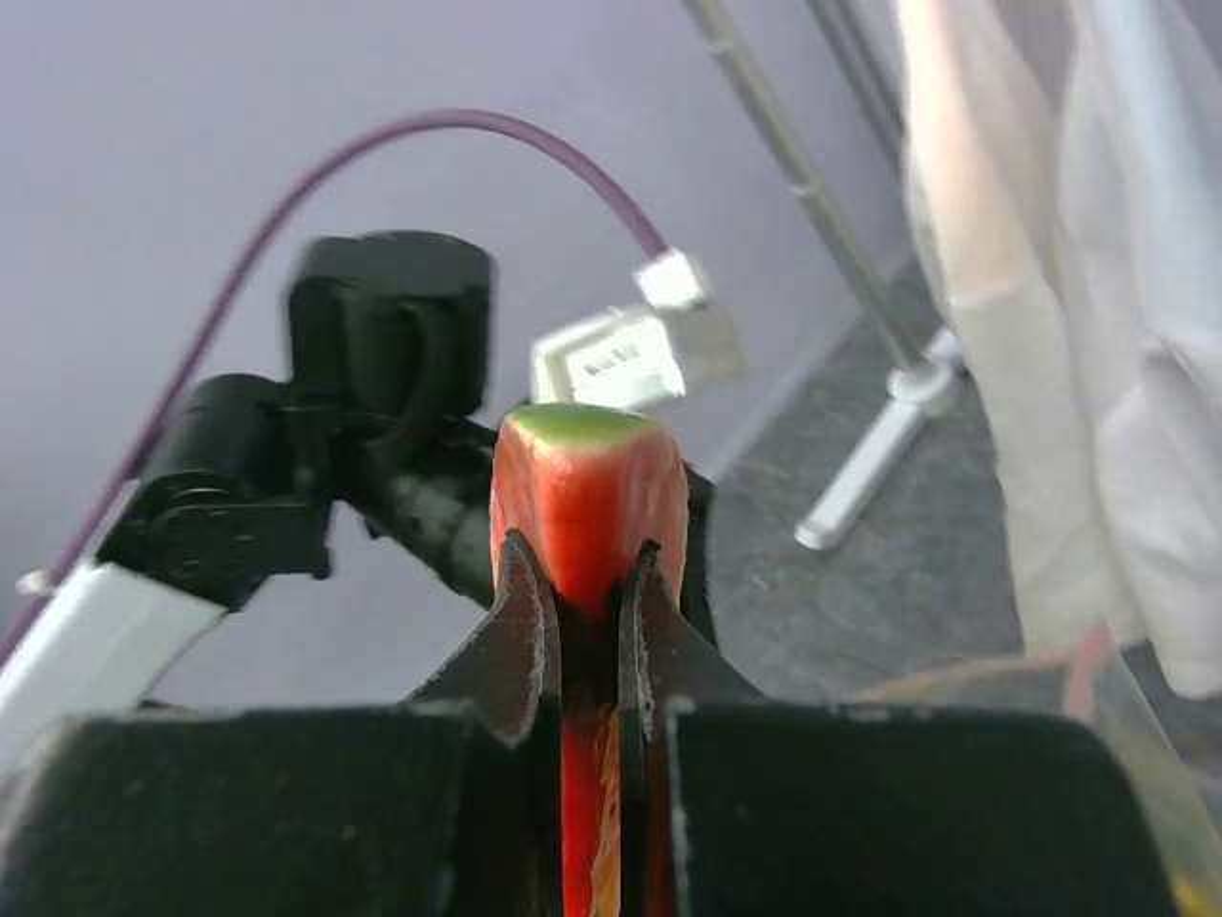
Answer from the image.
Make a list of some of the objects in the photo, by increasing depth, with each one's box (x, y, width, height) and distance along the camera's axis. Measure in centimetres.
white cloth: [897, 0, 325, 695]; 22.1 cm
metal clothes rack: [684, 0, 278, 550]; 66.9 cm

